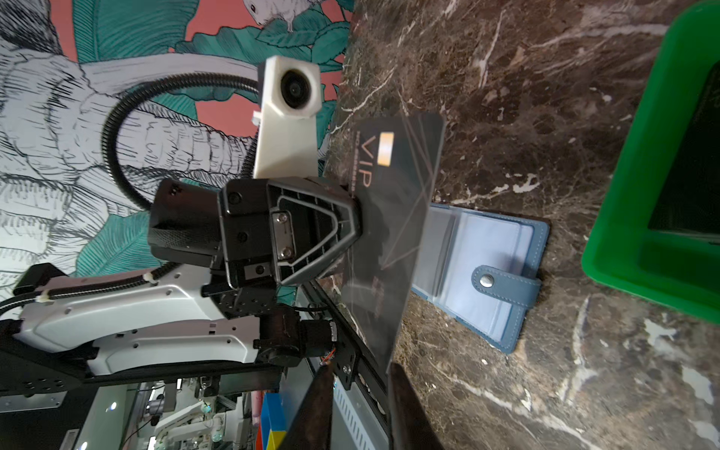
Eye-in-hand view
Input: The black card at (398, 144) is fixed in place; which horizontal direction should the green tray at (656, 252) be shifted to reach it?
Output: Left.
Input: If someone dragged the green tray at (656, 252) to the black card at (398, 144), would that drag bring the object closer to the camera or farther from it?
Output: Closer.
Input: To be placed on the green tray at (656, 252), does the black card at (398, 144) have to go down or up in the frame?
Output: Down.
